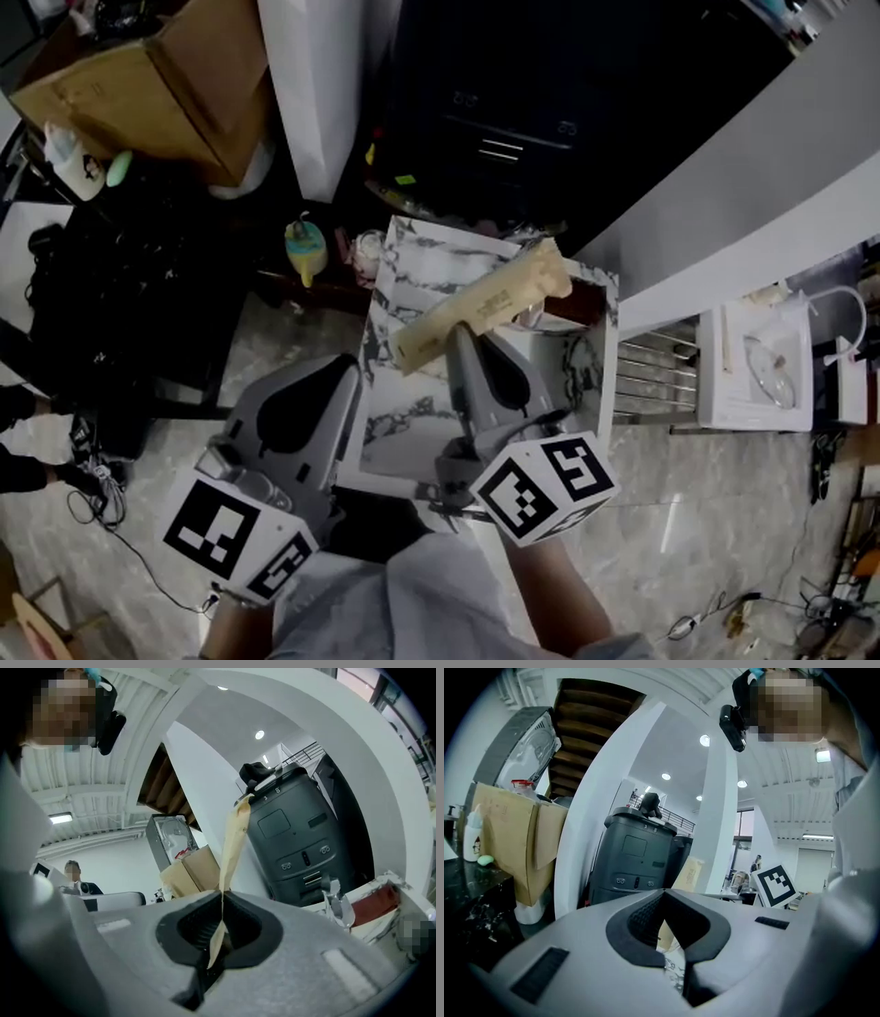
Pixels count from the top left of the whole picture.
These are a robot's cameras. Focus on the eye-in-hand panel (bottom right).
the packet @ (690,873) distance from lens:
0.7ft.
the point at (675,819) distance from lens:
24.3ft.
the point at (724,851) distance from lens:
2.2ft.
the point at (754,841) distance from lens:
14.4ft.
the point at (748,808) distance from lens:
15.9ft.
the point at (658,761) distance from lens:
15.3ft.
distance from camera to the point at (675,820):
24.3ft.
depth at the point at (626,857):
2.2ft.
